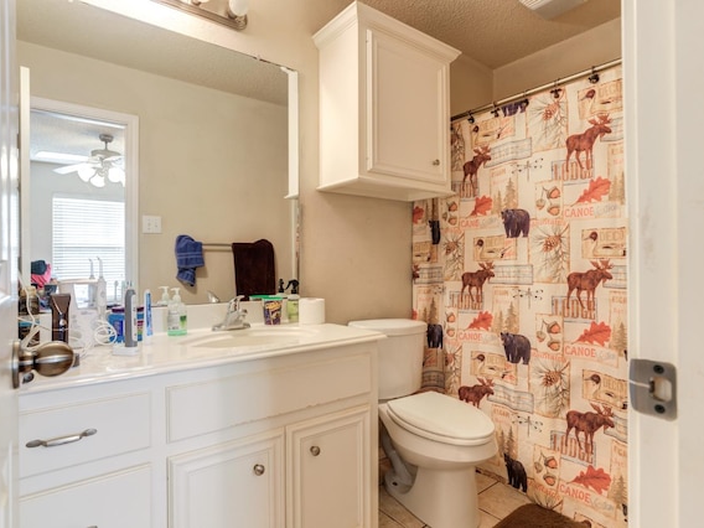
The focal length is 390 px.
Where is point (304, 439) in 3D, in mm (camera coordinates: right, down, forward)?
(-161, 590, 1321)

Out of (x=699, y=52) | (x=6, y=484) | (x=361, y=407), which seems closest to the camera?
(x=699, y=52)

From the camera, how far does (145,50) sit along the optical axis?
1.48m

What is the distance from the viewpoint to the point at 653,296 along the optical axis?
0.41m

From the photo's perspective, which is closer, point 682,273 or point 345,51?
point 682,273

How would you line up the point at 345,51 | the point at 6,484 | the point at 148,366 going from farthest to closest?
the point at 345,51 > the point at 148,366 > the point at 6,484

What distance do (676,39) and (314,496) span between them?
147 cm

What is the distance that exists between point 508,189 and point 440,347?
0.94 metres

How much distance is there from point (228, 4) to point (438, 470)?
2.12m

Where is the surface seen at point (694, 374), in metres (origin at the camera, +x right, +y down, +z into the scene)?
(0.32, 0.10, 0.37)

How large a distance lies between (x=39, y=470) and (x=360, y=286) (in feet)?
4.78

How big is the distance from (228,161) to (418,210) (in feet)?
3.69

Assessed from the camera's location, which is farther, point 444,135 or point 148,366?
point 444,135

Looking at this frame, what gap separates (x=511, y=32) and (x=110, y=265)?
243 centimetres

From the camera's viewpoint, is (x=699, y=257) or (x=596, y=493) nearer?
(x=699, y=257)

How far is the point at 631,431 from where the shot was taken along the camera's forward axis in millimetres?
438

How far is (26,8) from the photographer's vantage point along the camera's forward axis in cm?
126

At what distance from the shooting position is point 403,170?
6.03 ft

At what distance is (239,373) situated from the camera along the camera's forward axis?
117 cm

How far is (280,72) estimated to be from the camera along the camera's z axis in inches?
70.8

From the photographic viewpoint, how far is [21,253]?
1243 mm

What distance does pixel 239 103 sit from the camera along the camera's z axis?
1.72 meters

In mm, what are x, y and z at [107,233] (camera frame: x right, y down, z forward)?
(-882, -110, 1401)
